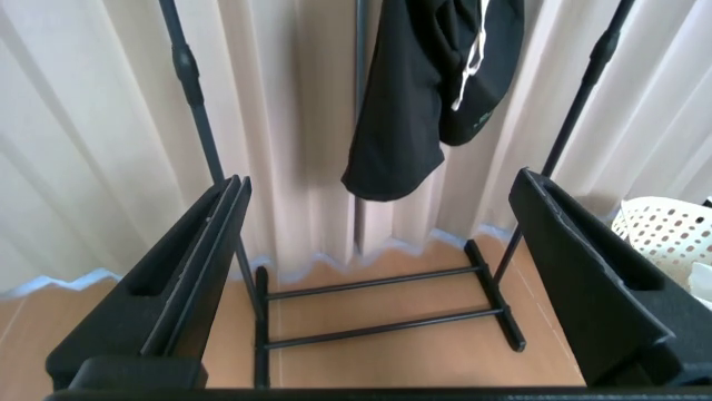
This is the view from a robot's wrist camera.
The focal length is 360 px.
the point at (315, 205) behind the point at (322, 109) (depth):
10.0 in
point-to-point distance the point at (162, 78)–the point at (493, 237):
48.6 in
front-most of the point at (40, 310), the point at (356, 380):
the point at (356, 380)
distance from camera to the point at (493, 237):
56.2 in
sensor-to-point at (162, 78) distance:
31.3 in
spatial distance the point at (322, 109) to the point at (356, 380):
29.7 in
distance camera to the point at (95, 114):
32.6 in
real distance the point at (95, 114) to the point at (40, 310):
32.4 in
